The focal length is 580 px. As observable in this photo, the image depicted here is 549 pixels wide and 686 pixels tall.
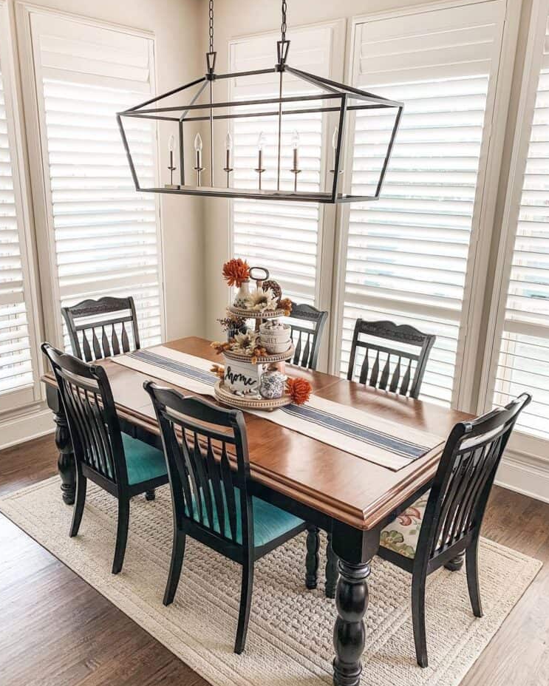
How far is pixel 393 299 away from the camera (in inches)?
140

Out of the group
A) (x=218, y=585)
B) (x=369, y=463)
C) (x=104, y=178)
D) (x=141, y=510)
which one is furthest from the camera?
(x=104, y=178)

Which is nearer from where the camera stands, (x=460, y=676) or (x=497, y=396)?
(x=460, y=676)

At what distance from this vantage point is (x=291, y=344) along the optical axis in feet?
8.00

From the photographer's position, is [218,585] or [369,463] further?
[218,585]

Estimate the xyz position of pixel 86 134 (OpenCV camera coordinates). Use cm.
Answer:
(-120, -132, 371)

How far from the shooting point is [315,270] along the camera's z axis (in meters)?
3.92

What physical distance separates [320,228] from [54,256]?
1719 millimetres

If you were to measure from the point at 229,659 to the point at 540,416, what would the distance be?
2.01 metres

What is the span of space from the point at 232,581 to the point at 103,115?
9.70 feet

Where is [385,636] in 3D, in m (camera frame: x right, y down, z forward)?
(0.43, 1.13, 2.22)

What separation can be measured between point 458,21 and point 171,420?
2.57 m

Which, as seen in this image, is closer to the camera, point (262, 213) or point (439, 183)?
point (439, 183)

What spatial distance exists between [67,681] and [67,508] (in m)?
1.11

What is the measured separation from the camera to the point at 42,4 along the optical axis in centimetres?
340

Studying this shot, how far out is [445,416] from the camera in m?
2.44

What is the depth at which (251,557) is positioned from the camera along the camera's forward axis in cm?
204

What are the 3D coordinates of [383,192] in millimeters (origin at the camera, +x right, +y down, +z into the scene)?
(649, -898, 3477)

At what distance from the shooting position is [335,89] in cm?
214

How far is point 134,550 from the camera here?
2687 mm

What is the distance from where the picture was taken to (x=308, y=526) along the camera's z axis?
7.35ft

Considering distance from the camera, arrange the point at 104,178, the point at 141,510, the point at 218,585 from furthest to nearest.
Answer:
the point at 104,178
the point at 141,510
the point at 218,585

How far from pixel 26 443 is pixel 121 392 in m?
1.50
